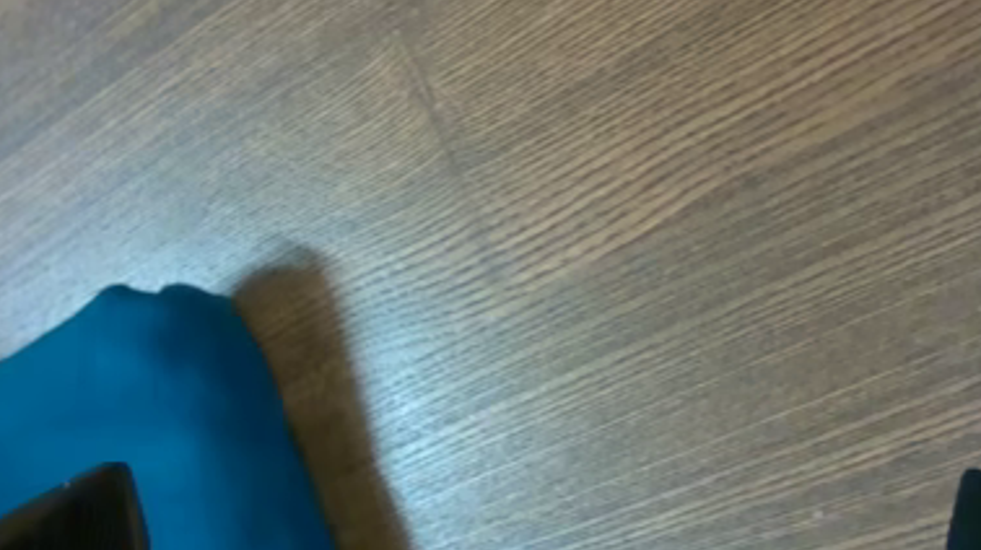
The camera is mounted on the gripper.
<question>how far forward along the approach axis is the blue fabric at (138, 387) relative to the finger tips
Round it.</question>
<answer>~15 centimeters</answer>
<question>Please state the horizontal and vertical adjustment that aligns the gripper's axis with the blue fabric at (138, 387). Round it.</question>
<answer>14 centimeters left, then 10 centimeters down</answer>
